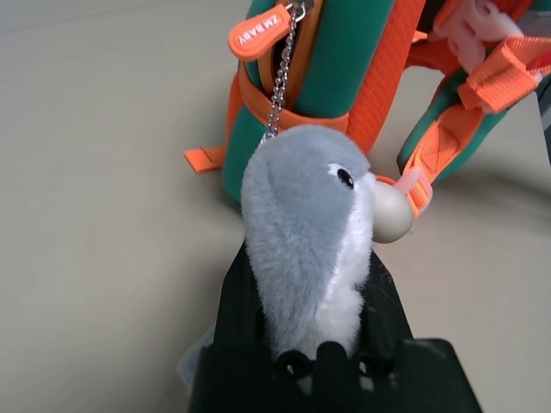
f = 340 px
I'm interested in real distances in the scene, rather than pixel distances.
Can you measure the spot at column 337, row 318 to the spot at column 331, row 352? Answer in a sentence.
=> The distance separating the spot at column 337, row 318 and the spot at column 331, row 352 is roughly 17 mm.
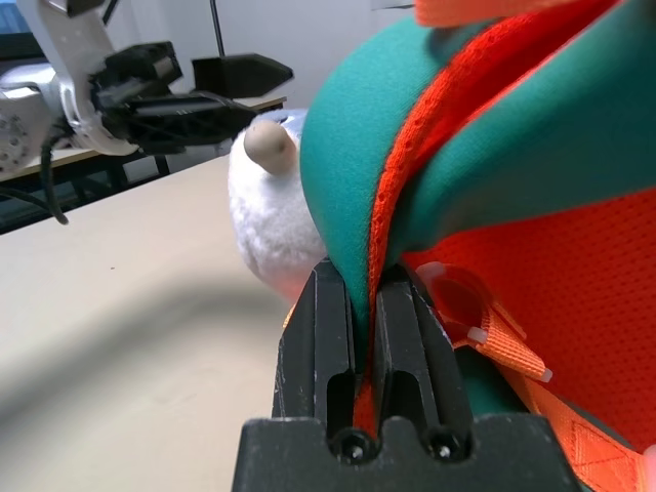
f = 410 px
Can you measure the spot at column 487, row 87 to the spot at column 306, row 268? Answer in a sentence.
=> The distance separating the spot at column 487, row 87 and the spot at column 306, row 268 is roughly 74 mm.
